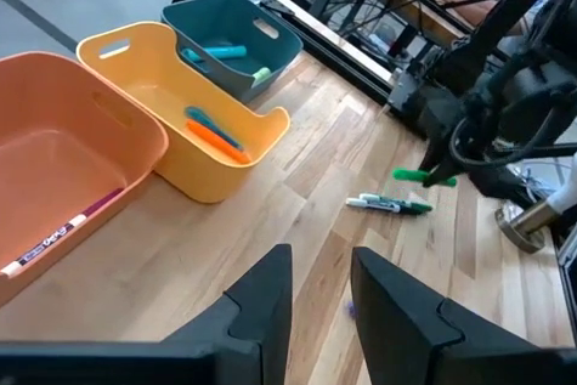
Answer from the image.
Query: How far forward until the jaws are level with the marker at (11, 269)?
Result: Looks like 4.5in.
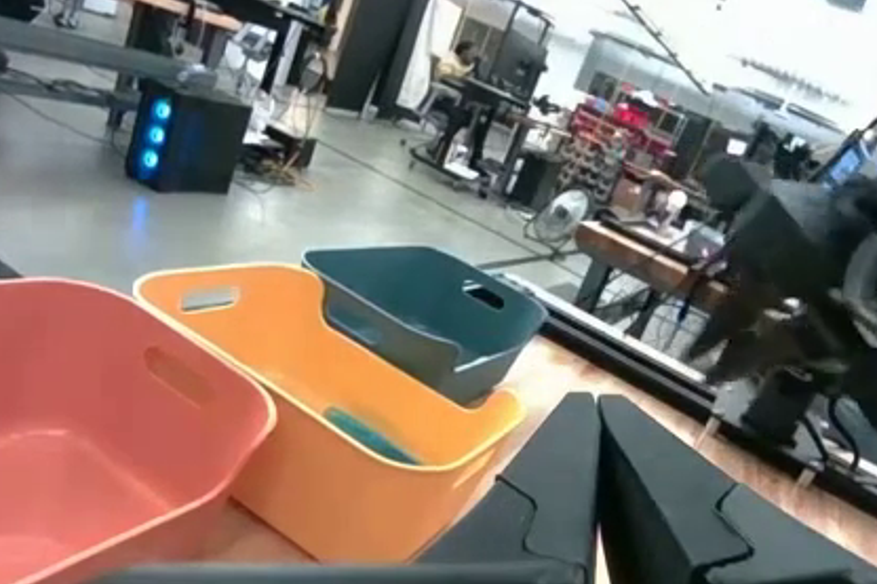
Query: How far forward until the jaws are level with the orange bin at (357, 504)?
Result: Looks like 6.5in.
